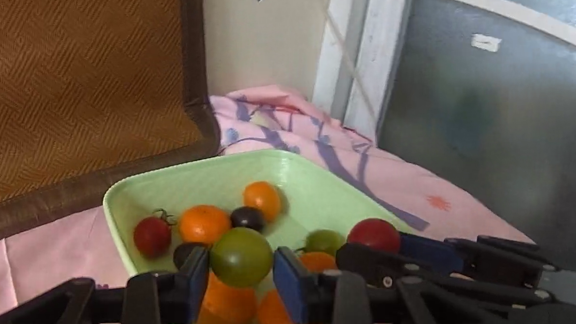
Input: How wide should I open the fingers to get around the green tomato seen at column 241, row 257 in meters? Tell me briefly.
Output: The green tomato seen at column 241, row 257: about 0.025 m.
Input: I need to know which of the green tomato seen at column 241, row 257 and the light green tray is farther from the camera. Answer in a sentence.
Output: It's the light green tray.
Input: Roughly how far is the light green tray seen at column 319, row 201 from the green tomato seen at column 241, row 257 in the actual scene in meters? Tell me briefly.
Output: Looks like 0.162 m.
